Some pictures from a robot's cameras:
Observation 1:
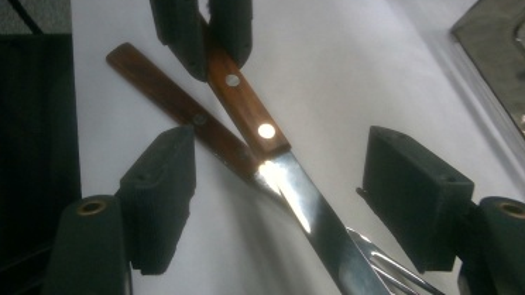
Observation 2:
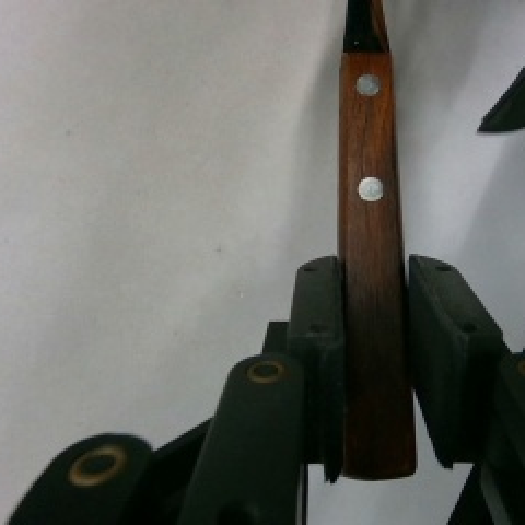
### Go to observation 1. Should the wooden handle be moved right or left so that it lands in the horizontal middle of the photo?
right

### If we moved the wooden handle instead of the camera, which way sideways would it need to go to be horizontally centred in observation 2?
left

